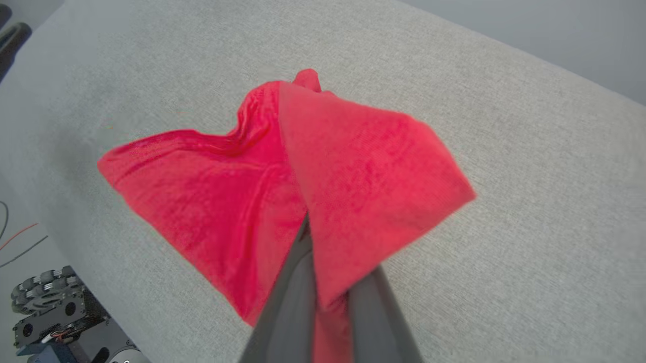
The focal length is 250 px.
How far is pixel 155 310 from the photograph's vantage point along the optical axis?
9.57 inches

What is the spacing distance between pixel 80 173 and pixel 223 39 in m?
0.244

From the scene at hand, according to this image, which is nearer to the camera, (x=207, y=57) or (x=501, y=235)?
(x=501, y=235)

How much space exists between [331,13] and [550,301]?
14.88 inches

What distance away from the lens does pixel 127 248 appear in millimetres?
261

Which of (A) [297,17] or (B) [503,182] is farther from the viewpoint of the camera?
(A) [297,17]

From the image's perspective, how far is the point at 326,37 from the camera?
0.298 metres

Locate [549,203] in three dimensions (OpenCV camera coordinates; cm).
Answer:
(20.4, 1.9, 21.5)

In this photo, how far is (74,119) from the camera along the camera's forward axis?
1.043ft

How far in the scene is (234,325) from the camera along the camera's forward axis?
0.732ft

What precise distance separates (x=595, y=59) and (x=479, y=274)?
0.440 metres

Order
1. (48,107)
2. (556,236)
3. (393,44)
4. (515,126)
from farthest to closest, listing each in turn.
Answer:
1. (48,107)
2. (393,44)
3. (515,126)
4. (556,236)

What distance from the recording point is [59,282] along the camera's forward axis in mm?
448

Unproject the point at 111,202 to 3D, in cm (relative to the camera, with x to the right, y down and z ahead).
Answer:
(-23.9, 2.4, 27.6)

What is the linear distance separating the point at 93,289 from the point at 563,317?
454mm

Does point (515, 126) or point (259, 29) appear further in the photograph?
point (259, 29)

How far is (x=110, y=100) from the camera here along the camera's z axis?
0.311 metres

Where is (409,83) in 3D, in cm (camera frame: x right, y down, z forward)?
(9.5, -10.6, 26.7)

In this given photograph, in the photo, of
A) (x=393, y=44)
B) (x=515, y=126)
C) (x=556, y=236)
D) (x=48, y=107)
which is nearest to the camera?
(x=556, y=236)

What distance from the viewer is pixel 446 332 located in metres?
0.195

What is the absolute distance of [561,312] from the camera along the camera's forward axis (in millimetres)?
189

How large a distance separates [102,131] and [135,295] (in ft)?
0.671

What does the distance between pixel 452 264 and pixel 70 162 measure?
451mm
